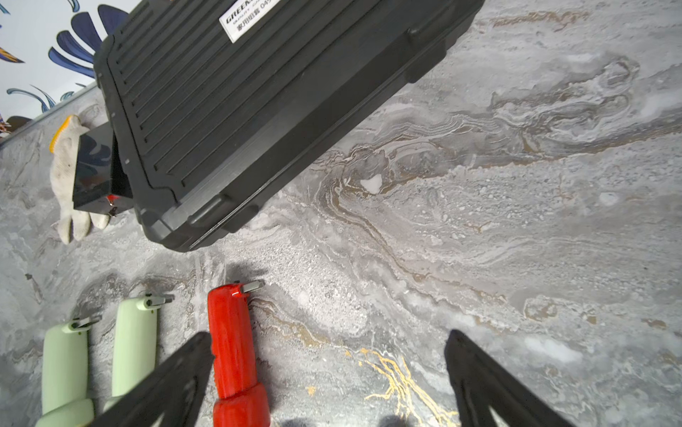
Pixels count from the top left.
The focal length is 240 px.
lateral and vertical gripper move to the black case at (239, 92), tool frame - 8.3 cm to the left and 8.0 cm up
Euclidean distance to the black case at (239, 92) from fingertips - 20.4 cm
